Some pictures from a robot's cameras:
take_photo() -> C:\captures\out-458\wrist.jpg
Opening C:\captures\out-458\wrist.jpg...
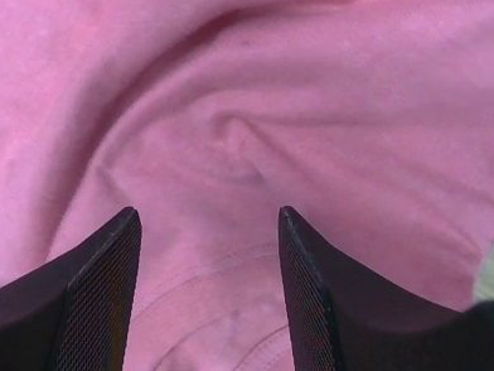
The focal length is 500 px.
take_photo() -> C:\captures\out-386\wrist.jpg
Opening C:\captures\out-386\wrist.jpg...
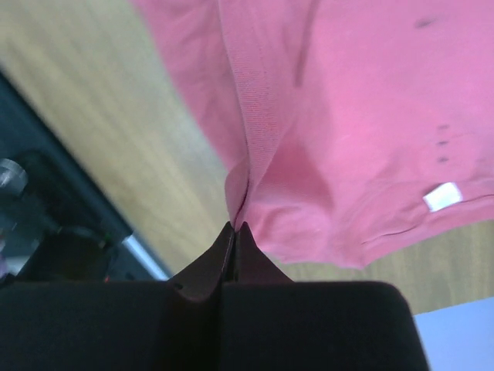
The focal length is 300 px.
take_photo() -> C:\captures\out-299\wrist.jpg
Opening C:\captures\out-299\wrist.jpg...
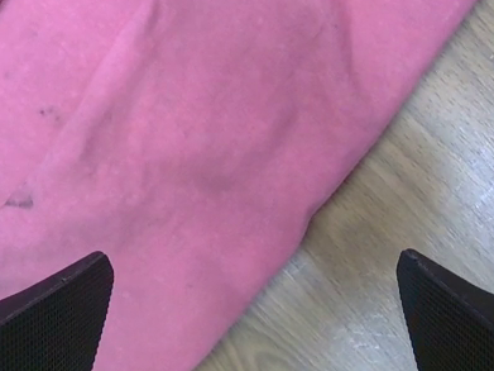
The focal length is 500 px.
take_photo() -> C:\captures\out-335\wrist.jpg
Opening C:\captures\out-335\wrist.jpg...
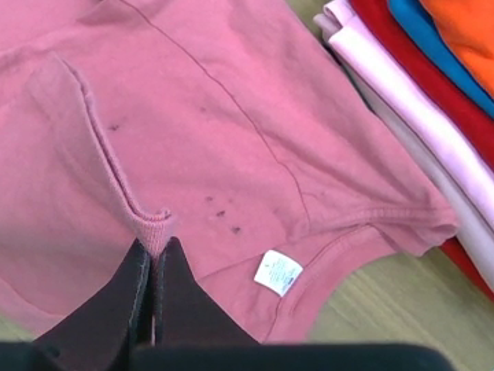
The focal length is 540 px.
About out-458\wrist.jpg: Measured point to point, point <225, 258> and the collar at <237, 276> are 1.0cm apart.
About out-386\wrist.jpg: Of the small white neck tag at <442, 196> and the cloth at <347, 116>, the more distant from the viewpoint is the small white neck tag.
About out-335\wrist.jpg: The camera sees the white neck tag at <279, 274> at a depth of 38.1cm.
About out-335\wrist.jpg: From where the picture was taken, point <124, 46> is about 34.3cm away.
